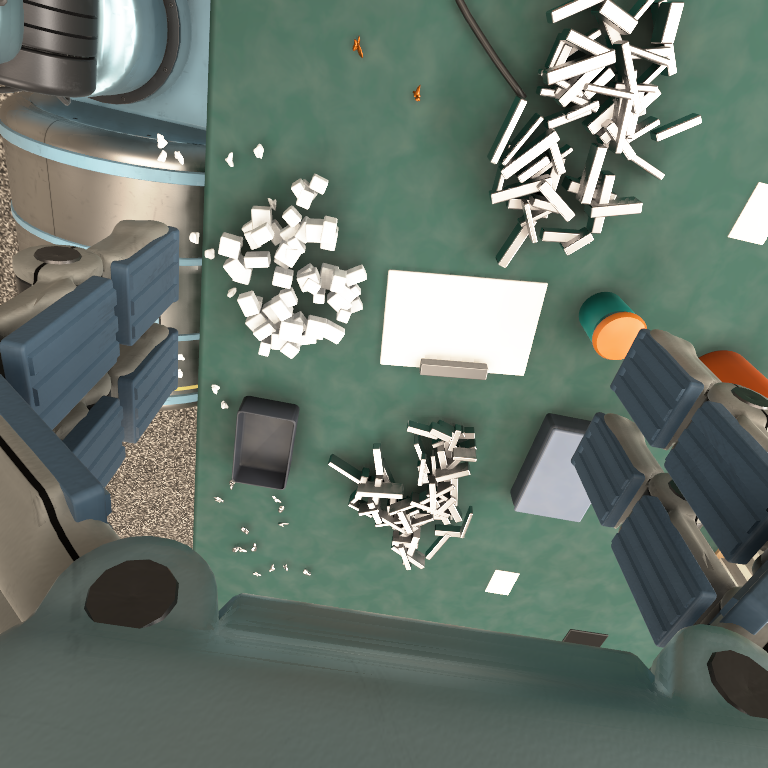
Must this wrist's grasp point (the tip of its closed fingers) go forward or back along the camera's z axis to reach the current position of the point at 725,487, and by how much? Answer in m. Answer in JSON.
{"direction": "back", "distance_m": 0.046}

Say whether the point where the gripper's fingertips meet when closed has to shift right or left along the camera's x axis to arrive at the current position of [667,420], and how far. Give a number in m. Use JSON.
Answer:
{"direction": "right", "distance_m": 0.062}

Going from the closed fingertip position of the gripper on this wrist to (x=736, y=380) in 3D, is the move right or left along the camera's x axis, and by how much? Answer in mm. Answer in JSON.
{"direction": "right", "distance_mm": 471}

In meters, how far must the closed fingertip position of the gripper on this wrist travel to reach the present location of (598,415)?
0.061

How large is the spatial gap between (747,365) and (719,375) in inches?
1.74

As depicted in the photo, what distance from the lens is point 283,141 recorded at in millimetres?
645

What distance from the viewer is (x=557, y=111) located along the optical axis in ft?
2.042

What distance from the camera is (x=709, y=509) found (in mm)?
106

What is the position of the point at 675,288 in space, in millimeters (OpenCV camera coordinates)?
(402, -132, 737)

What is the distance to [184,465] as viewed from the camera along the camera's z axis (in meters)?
1.924

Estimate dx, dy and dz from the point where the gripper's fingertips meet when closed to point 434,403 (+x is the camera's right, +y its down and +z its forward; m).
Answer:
(0.076, 0.038, 0.699)

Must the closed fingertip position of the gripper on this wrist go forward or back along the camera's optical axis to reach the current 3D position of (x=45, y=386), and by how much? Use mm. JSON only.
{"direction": "back", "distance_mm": 64}

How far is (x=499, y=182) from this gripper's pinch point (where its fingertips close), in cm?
55.0

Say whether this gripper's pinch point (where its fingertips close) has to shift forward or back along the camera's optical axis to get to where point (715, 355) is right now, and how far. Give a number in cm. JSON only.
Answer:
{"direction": "forward", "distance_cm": 62.5}

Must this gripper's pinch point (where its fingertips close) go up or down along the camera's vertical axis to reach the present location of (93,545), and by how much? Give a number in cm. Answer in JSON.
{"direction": "down", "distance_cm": 2.5}

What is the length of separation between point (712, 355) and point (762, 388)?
0.314ft

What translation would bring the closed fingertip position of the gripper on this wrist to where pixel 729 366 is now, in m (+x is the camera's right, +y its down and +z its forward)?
(0.478, -0.017, 0.597)

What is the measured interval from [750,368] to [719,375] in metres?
0.042

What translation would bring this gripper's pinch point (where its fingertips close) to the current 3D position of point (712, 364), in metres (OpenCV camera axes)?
(0.465, -0.020, 0.615)

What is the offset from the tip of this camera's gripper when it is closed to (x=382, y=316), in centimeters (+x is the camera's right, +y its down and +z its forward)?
(-0.6, -9.0, 61.9)
